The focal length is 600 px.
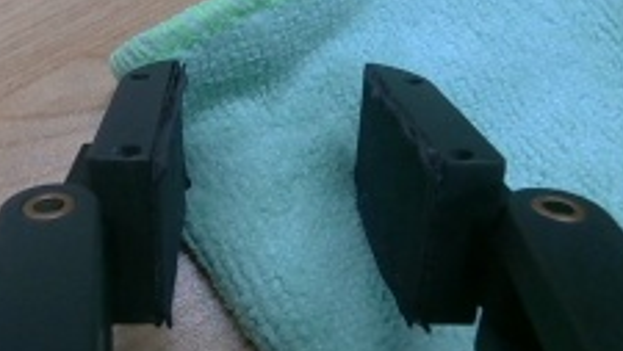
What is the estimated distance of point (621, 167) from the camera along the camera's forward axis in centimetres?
11.6

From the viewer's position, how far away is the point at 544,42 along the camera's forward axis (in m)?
0.13

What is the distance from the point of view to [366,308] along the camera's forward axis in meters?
0.10

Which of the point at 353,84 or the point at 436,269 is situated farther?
the point at 353,84

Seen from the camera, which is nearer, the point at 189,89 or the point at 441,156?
the point at 441,156

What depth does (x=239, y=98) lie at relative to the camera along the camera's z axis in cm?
10.5

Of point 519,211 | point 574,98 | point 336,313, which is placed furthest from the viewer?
point 574,98

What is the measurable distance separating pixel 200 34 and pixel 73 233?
0.05m

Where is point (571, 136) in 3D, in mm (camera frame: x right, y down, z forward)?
(47, -7, 117)

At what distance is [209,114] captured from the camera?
102mm

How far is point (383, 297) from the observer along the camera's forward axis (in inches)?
3.83

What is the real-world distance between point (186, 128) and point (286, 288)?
31 mm

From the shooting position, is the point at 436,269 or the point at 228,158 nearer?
the point at 436,269

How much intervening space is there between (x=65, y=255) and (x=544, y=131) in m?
0.09

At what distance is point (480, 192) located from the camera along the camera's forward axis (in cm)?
7.7

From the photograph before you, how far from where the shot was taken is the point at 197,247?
9.4 centimetres

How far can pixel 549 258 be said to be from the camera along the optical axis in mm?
68

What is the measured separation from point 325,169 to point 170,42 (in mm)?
35

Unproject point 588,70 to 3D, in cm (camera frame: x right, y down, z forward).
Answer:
(5.4, -2.1, 12.5)

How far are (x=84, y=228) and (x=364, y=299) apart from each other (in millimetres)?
47

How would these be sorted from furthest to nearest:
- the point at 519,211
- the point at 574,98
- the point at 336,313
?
the point at 574,98 > the point at 336,313 > the point at 519,211

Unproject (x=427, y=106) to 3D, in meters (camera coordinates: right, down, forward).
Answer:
(0.016, -0.010, 0.088)
